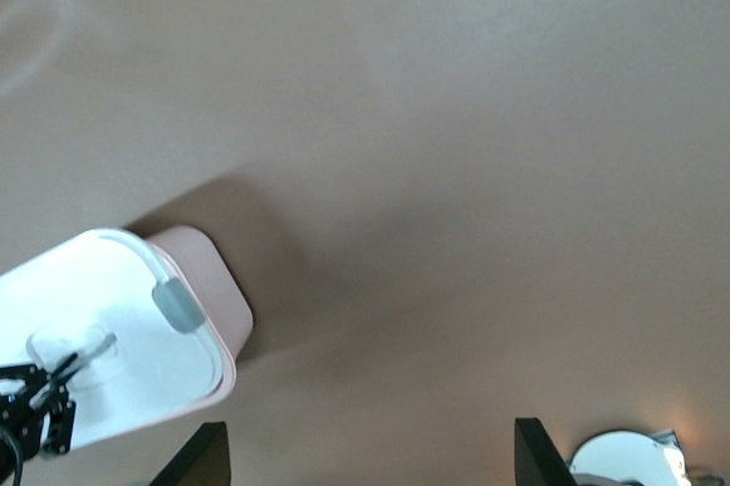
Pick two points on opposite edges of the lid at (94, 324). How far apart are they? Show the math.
Physical size ~ 25.7 cm
Edges: (54, 249), (147, 423)
Size in the image = sqrt((147 - 54)**2 + (423 - 249)**2) = 197 px
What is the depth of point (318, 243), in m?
0.682
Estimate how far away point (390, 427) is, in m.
0.788
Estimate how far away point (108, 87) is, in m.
0.631
